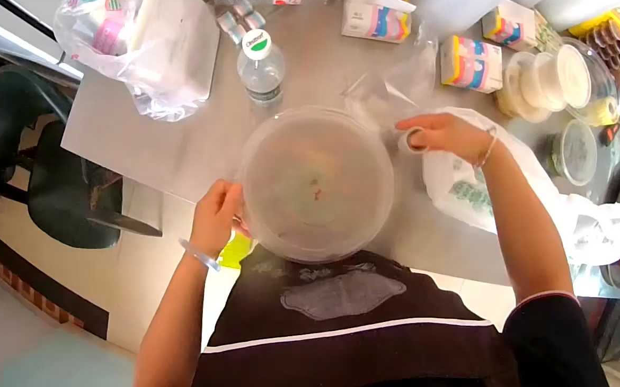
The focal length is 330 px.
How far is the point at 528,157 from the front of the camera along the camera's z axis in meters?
0.49

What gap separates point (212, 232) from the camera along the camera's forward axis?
0.42 meters

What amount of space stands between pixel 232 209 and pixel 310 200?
11.2cm

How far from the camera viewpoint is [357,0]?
0.47m

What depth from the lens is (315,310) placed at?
282mm

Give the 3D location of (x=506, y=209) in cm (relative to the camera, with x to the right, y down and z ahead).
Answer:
(25.1, 2.8, 36.5)

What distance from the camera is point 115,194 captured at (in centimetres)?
79.0

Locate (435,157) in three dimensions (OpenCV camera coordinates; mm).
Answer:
(203, -55, 497)

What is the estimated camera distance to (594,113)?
59.1cm

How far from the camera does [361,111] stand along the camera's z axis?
1.816 ft

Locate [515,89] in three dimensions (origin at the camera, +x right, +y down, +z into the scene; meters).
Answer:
(0.398, -0.187, 0.511)

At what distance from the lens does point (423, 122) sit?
450 millimetres

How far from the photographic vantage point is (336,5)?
54.4 centimetres
